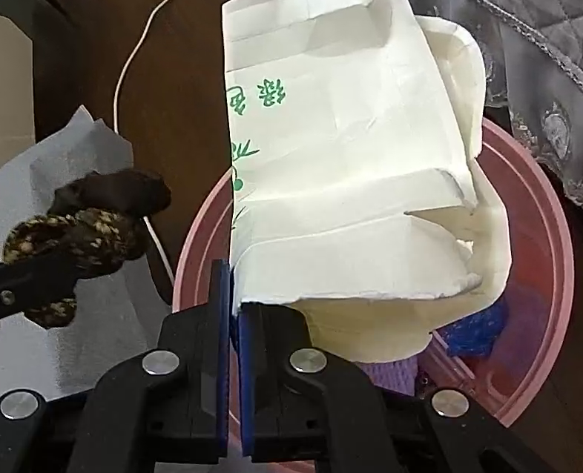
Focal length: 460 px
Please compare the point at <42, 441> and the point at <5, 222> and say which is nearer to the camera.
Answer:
the point at <42, 441>
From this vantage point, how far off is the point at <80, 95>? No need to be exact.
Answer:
949 millimetres
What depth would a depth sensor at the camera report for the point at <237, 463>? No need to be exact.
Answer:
298 millimetres
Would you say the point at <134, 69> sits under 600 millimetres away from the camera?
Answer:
no
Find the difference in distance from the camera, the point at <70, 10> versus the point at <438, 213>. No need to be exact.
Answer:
1089 millimetres
